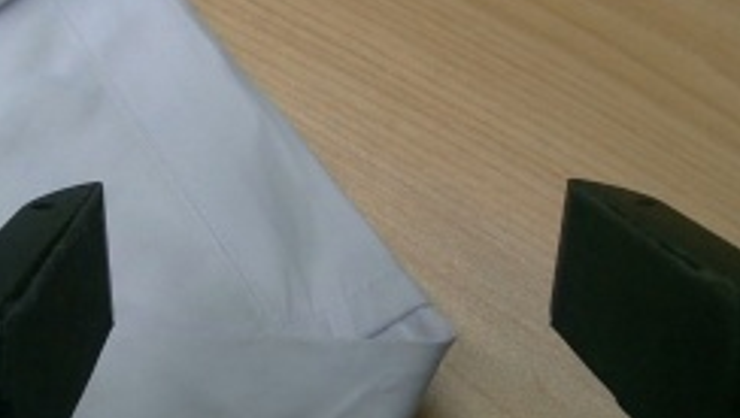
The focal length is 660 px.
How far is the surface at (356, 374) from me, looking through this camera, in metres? Roughly 0.125 metres.
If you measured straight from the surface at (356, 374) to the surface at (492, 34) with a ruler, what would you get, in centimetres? My estimate is 10.1 centimetres.
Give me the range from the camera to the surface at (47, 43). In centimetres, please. About 15.1 centimetres.
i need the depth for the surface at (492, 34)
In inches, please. About 7.1 inches.
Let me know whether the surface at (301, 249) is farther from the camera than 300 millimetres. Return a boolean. False
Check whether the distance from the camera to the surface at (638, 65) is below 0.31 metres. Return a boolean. True
